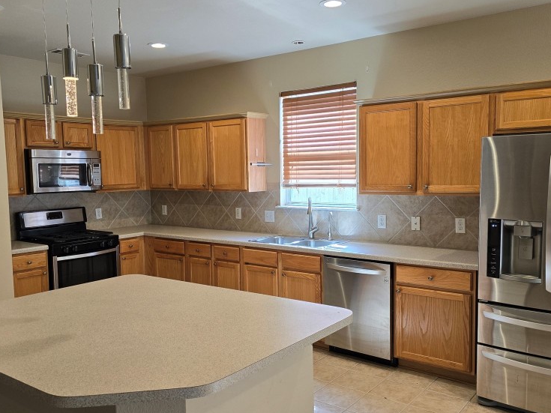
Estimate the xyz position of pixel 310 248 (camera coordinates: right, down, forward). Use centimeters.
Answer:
(29, 35, 416)

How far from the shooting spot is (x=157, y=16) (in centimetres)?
355

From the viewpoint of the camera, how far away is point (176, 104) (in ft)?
18.8

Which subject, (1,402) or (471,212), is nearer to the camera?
(1,402)

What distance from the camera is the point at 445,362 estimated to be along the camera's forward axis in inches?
140

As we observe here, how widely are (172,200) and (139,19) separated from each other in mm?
2648

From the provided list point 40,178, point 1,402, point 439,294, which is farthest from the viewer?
point 40,178

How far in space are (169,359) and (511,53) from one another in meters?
3.21

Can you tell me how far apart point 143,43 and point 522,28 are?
2.94 metres

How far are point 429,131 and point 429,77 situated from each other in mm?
563

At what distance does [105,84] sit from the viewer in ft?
17.8

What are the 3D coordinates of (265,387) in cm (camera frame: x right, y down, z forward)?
(-4, 77, 214)

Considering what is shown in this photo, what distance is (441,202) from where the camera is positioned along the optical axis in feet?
13.2

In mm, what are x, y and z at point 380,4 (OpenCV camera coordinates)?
(698, -1348, 3382)

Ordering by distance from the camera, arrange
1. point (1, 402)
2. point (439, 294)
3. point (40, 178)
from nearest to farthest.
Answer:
point (1, 402), point (439, 294), point (40, 178)

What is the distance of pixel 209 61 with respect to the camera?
202 inches

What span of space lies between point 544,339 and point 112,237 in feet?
12.2

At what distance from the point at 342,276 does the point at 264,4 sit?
6.81 feet

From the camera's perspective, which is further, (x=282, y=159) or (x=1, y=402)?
(x=282, y=159)

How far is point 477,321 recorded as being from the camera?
330 centimetres

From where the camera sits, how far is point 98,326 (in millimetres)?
2159

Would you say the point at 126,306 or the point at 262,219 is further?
the point at 262,219

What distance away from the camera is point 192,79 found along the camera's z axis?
5542 mm
